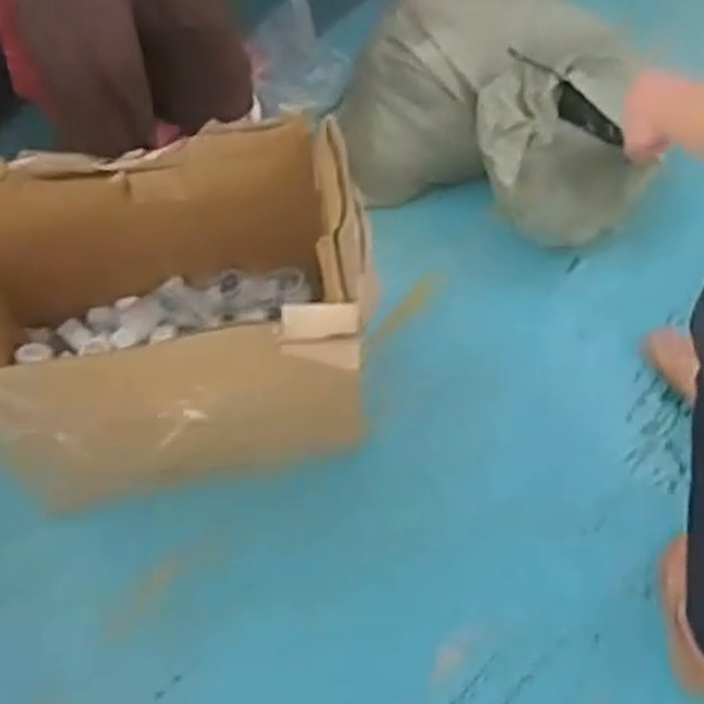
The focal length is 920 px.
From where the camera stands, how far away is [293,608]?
1584mm

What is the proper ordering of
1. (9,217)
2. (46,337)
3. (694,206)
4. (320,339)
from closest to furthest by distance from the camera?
(320,339) < (9,217) < (46,337) < (694,206)

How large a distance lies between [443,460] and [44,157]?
86.7cm

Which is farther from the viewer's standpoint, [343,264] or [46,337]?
[46,337]

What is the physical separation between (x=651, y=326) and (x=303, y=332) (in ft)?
2.757

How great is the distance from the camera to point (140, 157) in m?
1.440

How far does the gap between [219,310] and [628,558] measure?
86.8 centimetres

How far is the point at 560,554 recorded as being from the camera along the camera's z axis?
5.301 ft

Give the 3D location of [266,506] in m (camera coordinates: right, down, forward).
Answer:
(-0.147, 0.267, 1.598)

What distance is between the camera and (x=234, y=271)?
173.1cm

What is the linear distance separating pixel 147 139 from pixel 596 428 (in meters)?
1.052

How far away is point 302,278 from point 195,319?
219 millimetres

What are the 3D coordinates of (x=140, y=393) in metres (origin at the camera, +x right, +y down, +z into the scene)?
(-0.320, 0.063, 1.398)

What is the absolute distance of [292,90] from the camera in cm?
220.1

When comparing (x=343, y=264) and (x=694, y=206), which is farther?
(x=694, y=206)

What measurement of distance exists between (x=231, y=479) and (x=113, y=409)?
269 millimetres

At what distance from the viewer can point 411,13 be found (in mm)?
1952

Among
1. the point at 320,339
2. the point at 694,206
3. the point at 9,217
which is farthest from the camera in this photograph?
the point at 694,206

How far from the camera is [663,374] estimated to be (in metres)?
1.784

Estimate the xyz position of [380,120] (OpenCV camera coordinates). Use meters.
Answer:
(0.062, -0.498, 1.957)

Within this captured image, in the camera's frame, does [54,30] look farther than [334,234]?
Yes

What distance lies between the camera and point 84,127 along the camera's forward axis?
67.22 inches

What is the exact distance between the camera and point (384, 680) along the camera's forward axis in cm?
155.3
